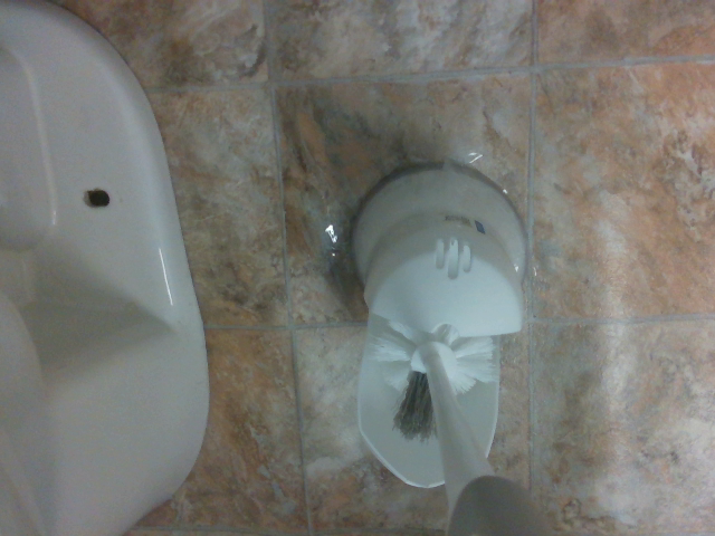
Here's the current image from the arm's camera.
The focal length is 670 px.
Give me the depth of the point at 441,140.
16.2 inches.

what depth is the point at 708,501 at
17.8 inches.

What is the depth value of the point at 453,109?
16.0 inches.

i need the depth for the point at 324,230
17.1 inches.

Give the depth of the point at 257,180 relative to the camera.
16.9 inches.

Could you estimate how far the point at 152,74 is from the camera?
16.5 inches.

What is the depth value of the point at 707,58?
15.2 inches.

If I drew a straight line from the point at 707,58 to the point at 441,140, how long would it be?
6.1 inches.

